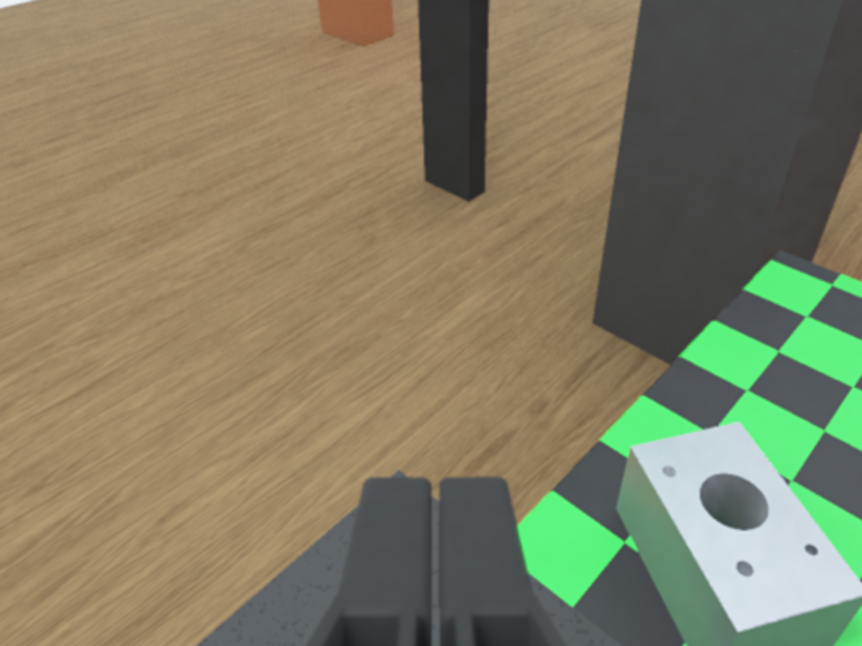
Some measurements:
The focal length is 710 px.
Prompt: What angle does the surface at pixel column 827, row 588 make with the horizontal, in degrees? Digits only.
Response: 0

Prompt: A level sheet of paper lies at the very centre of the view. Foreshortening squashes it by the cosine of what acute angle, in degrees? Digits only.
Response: 48

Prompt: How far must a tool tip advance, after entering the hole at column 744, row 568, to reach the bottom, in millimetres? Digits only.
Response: 8

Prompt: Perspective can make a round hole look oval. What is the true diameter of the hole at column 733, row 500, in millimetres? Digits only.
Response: 33

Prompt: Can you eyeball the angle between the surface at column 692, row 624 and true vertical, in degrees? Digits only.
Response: 0

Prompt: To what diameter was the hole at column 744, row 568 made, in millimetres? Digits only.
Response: 8

